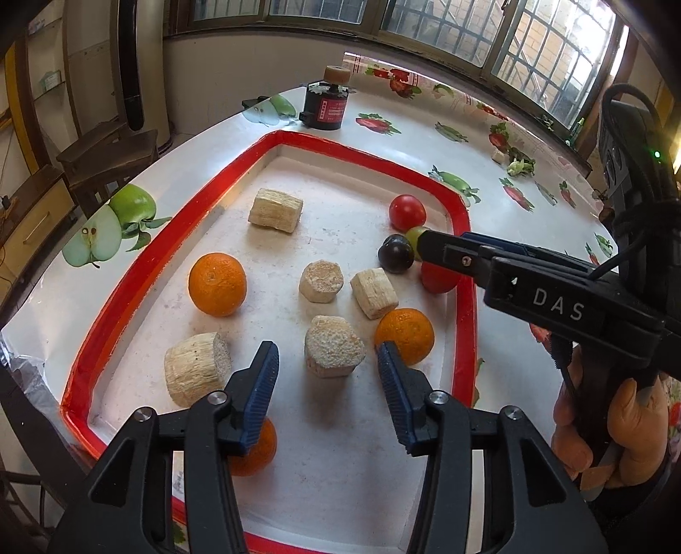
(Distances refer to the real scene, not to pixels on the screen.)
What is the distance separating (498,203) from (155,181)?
0.415m

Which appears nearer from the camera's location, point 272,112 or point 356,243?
point 356,243

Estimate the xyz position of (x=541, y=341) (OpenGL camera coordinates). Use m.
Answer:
(0.208, -0.060, -0.186)

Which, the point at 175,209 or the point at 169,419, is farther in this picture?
the point at 175,209

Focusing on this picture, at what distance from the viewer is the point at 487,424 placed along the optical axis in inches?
2.56

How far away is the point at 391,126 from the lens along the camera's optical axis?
37.3 centimetres

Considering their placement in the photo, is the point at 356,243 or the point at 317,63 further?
the point at 317,63

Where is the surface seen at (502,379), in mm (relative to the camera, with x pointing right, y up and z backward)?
(135, -77, -158)

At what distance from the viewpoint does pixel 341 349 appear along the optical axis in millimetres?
121

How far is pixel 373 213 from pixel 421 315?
0.377ft

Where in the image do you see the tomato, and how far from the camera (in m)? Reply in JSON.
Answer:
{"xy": [441, 277], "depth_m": 0.172}

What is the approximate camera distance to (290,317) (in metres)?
0.157

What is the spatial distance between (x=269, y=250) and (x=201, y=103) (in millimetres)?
1873

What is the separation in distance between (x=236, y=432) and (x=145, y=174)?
0.738 feet

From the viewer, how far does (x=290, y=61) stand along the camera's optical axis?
1.048 metres

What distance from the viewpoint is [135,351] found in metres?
0.123

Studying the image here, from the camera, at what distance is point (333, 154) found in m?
0.242

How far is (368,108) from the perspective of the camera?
41.4cm

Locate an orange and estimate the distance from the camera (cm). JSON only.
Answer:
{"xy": [407, 335], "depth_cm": 13.4}
